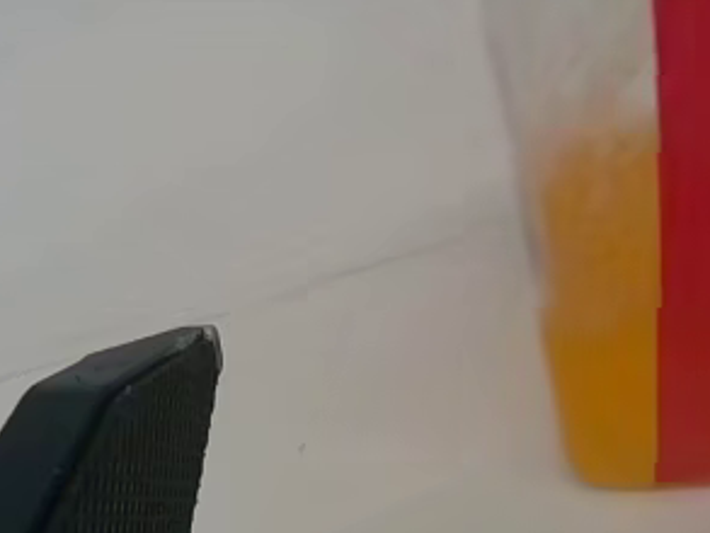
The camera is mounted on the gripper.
Which one is closer up, the spot at pixel column 136, row 400 or the spot at pixel column 650, row 296? Answer: the spot at pixel column 136, row 400
Tell me how far into the scene the spot at pixel column 182, row 454 sits, measured from the camera. A rough figure will do. Say it as you would aloud. Answer: ninety-three millimetres
How much more remote from the camera is the spot at pixel column 677, row 182 than the spot at pixel column 88, row 522? A rough figure will do. Say it as you would aloud. Answer: forty-one millimetres
Could you work out the distance between the spot at pixel column 650, row 296 and the spot at pixel column 592, row 187? A rough figure will do. Say it as you would aloud. Answer: nineteen millimetres
